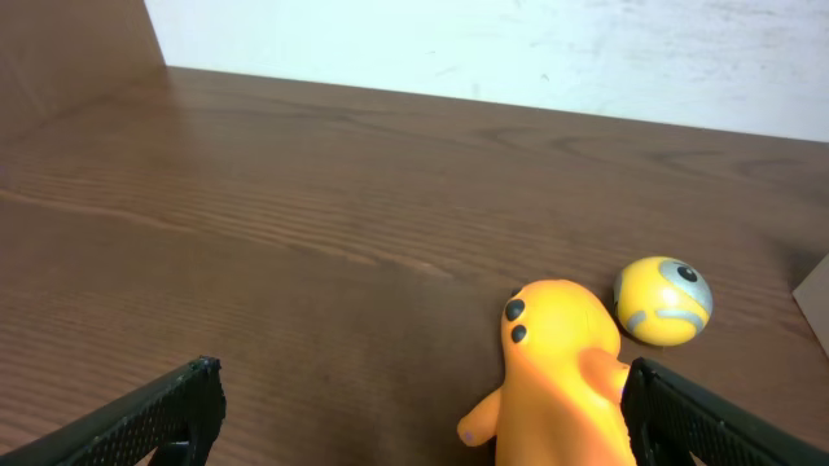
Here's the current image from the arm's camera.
Seen from the gripper's frame, the fingertips reach the orange toy at (551, 413) by moving 61mm right, 83mm down and 63mm forward.
For alignment with the yellow ball at (661, 289), the direction of travel is right.
Looking through the camera, the yellow ball at (661, 289) is about 255mm away.
